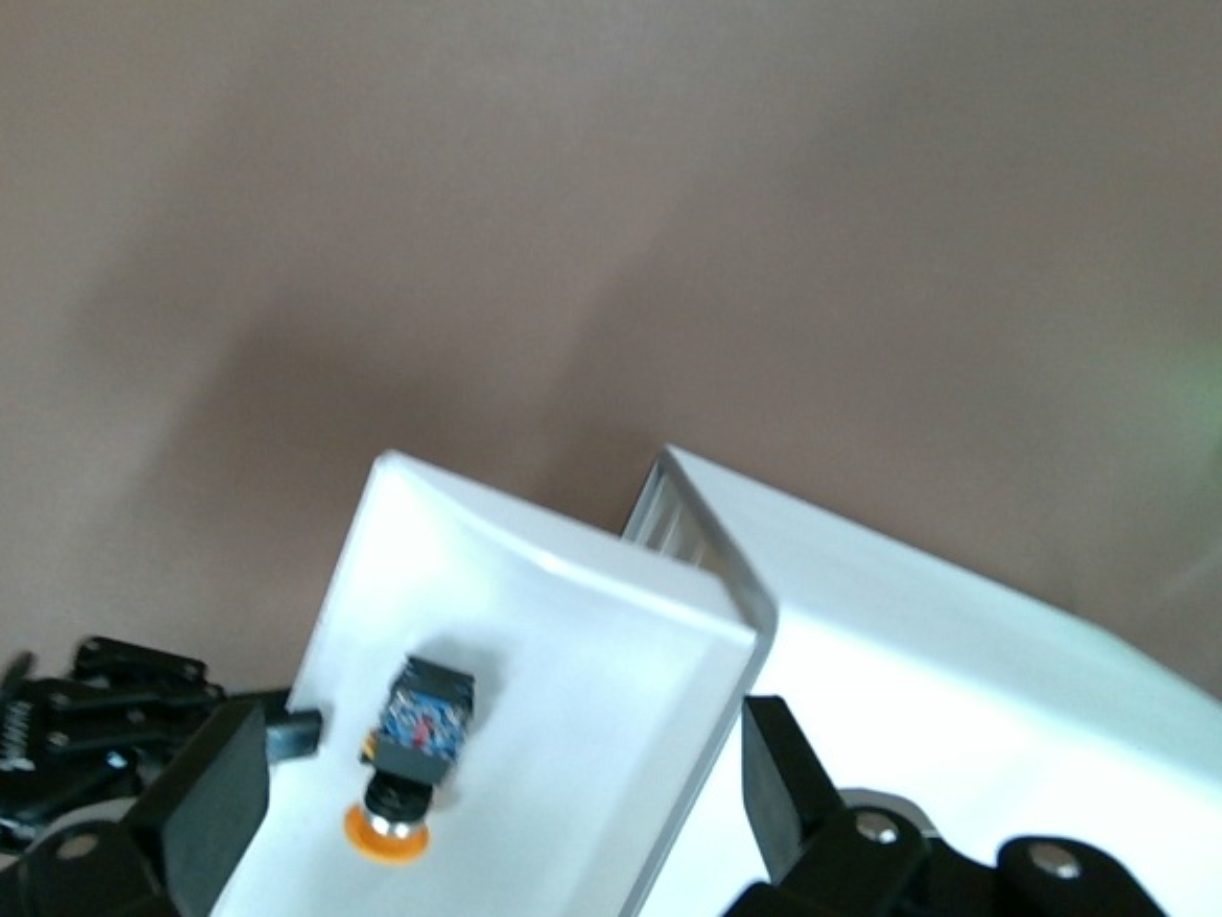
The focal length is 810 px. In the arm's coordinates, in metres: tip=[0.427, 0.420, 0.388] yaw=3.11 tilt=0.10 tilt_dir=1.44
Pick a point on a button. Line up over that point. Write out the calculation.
Button: pixel (418, 734)
Where the gripper would land: (542, 384)
Offset right in the image: about -0.048 m
Offset up in the image: about -0.106 m
Image right, in the arm's axes = (cos(yaw), sin(yaw)) = (cos(3.11), sin(3.11)) = (-1.000, 0.032)
Image up, in the arm's axes = (-sin(yaw), cos(yaw)) = (-0.032, -1.000)
Move = offset right * image right + offset up * image up = -0.048 * (-1.000, 0.032) + (-0.106) * (-0.032, -1.000) = (0.051, 0.104) m
New position = tip + move = (0.427, 0.420) + (0.051, 0.104) = (0.478, 0.524) m
Distance to move = sqrt(0.051^2 + 0.104^2) = 0.116 m
Lined up before the move (within 0.02 m)? 0.116 >= 0.02, so no
